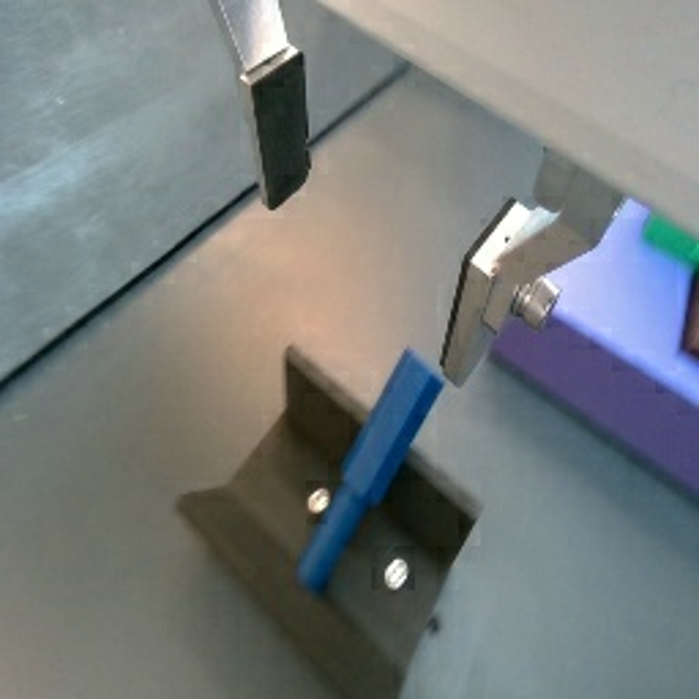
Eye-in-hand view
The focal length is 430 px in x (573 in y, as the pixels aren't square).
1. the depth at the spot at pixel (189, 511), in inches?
8 inches
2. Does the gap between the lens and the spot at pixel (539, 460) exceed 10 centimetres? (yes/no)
yes
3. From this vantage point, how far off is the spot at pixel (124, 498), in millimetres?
239 millimetres
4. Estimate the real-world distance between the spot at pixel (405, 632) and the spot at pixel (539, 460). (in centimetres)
13 centimetres
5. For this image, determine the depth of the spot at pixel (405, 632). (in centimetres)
21 centimetres
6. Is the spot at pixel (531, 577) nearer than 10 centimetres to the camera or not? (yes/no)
no
